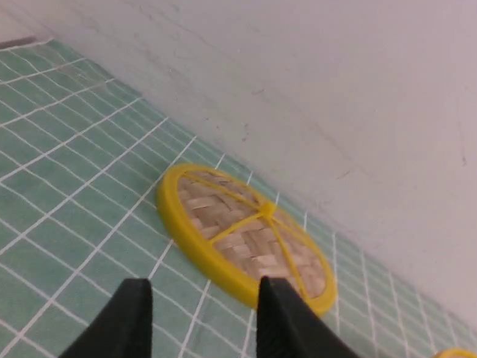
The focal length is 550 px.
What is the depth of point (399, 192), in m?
0.777
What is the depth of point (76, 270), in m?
0.411
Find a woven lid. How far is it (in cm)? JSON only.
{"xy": [248, 230], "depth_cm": 56.1}
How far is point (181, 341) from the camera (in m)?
0.414
